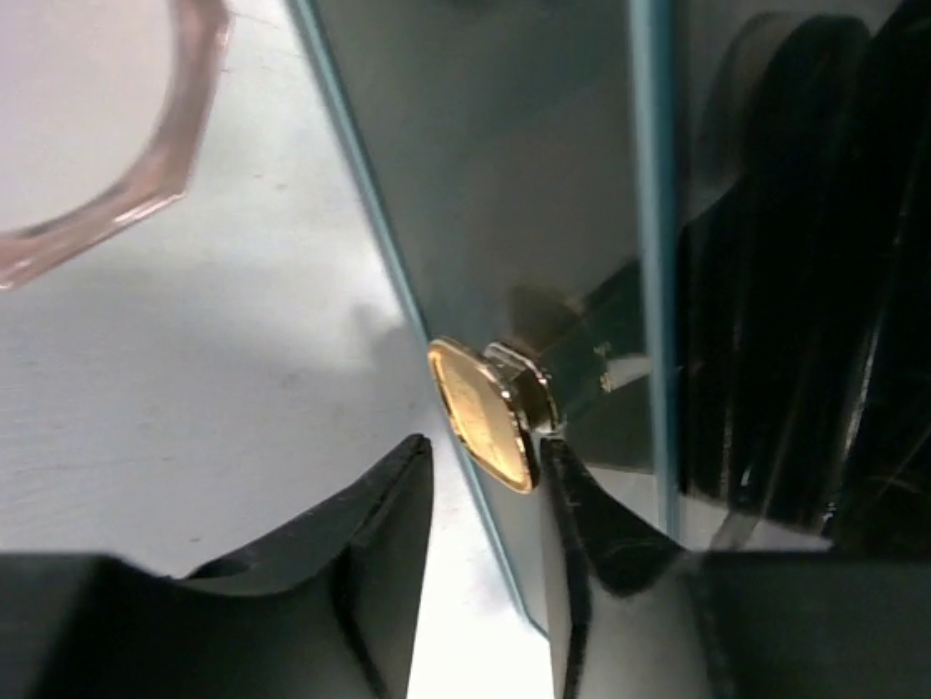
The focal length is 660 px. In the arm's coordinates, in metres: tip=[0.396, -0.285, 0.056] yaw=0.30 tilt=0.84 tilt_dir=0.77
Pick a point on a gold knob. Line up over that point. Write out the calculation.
Gold knob: at (481, 415)
Spot straight below the gripper: (484, 452)
Gap right in the picture ≈ -0.002 m
Gap up in the picture ≈ 0.012 m
Picture right, in the arm's axes = (cos(yaw), sin(yaw)) = (cos(0.30), sin(0.30)) = (0.955, 0.296)
Picture up, in the arm's axes = (-sin(yaw), cos(yaw)) = (-0.296, 0.955)
Move = gap right × picture right + gap up × picture up = -0.002 × (0.955, 0.296) + 0.012 × (-0.296, 0.955) = (-0.005, 0.011) m
Target = tip + move = (0.396, -0.285) + (-0.005, 0.011) = (0.391, -0.274) m
Distance to move = √((-0.005)² + 0.011²) = 0.012 m
Lined up already (within 0.02 m)? 0.012 < 0.02, so yes
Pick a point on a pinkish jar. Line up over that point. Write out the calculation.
Pinkish jar: at (64, 123)
Spot straight below the gripper: (484, 452)
Gap right in the picture ≈ -0.055 m
Gap up in the picture ≈ 0.073 m
Picture right, in the arm's axes = (cos(yaw), sin(yaw)) = (cos(0.30), sin(0.30)) = (0.955, 0.296)
Picture up, in the arm's axes = (-sin(yaw), cos(yaw)) = (-0.296, 0.955)
Move = gap right × picture right + gap up × picture up = -0.055 × (0.955, 0.296) + 0.073 × (-0.296, 0.955) = (-0.074, 0.053) m
Target = tip + move = (0.396, -0.285) + (-0.074, 0.053) = (0.322, -0.232) m
Distance to move = √((-0.074)² + 0.053²) = 0.091 m
Lined up already (within 0.02 m)? 0.091 ≥ 0.02, so no
